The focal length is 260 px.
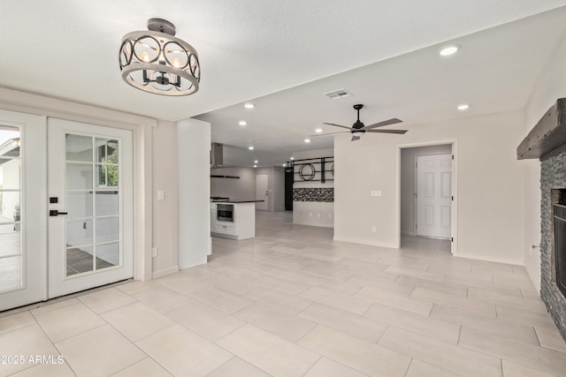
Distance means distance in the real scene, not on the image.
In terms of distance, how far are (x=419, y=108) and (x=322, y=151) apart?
4.55 metres

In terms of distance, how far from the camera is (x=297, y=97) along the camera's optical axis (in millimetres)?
3566

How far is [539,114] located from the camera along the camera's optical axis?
2979mm

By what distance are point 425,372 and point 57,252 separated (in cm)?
366

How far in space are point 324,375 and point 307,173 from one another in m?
7.33

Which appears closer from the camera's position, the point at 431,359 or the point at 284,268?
the point at 431,359

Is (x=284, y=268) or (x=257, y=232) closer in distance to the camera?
(x=284, y=268)

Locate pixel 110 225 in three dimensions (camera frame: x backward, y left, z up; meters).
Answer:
(-3.31, 2.19, -0.47)

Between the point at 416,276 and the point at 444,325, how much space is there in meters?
1.33

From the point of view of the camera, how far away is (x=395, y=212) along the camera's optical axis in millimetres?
5320

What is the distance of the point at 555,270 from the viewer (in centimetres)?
231

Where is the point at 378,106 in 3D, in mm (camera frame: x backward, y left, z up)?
(-3861, -1406, 1216)

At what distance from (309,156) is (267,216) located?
145 inches

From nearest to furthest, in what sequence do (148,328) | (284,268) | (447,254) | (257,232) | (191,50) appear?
1. (191,50)
2. (148,328)
3. (284,268)
4. (447,254)
5. (257,232)

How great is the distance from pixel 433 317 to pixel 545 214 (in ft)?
5.43

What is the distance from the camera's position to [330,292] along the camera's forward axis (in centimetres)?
305

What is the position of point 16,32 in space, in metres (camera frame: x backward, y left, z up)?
(-1.59, 1.63, 0.96)

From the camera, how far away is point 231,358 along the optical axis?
6.15ft

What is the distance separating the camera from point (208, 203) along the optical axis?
4387 mm

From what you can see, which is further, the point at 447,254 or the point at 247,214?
the point at 247,214

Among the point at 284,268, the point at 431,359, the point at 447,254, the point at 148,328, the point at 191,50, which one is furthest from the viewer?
the point at 447,254

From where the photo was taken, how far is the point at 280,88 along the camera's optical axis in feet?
8.20

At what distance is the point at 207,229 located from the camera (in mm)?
4348
